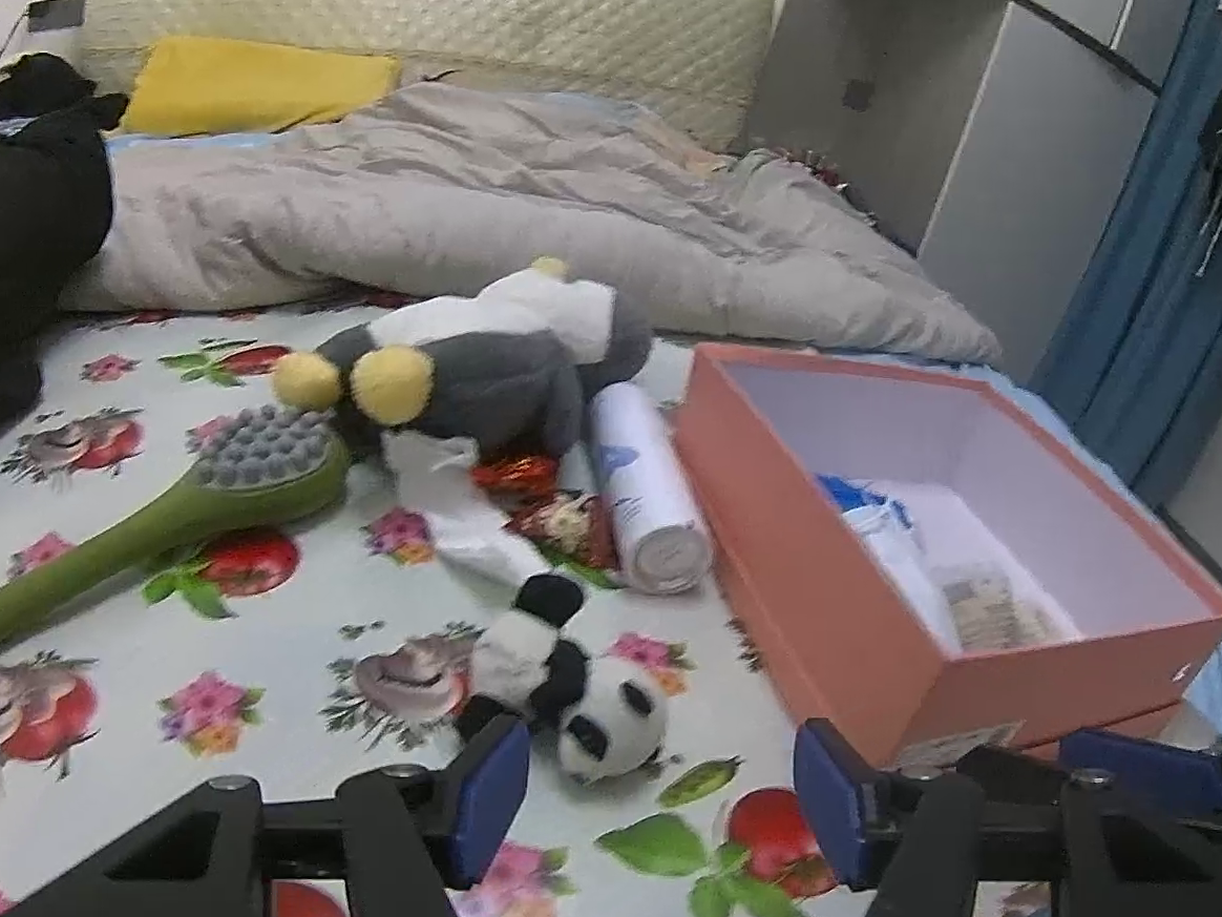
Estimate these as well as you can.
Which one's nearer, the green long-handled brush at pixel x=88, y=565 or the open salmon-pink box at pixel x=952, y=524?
The green long-handled brush.
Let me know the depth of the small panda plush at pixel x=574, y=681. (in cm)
36.8 centimetres.
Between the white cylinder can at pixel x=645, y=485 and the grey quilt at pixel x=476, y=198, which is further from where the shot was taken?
The grey quilt.
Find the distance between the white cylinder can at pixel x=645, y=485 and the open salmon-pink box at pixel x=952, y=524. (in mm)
324 millimetres.
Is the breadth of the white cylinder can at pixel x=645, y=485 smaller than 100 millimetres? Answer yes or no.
Yes.
